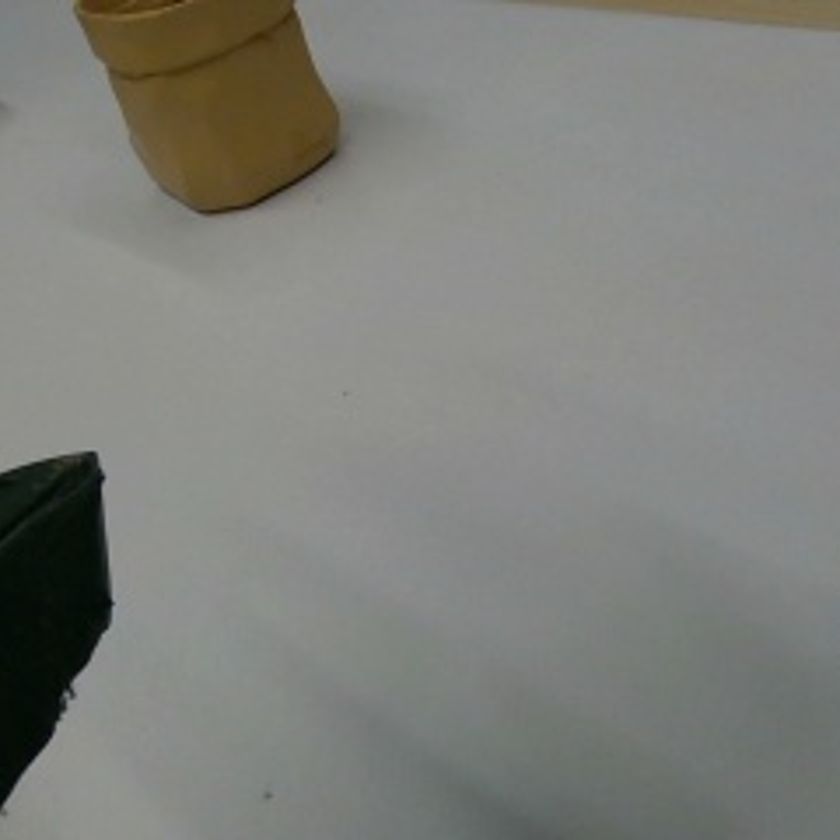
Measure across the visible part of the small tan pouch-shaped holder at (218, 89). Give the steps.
Actual size ~ 7.3 cm
Edge pixels: (128, 118), (305, 42)
Size in the image = sqrt((305 - 128)**2 + (118 - 42)**2) = 193 px
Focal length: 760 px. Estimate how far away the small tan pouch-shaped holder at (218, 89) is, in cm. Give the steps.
Depth = focal length * actual size / size in the image = 760 * 7.3 / 193 = 28.7 cm
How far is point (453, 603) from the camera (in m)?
0.17
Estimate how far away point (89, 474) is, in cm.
8.5
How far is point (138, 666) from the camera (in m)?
0.17
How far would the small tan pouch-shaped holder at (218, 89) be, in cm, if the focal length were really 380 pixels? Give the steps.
Depth = focal length * actual size / size in the image = 380 * 7.3 / 193 = 14.4 cm
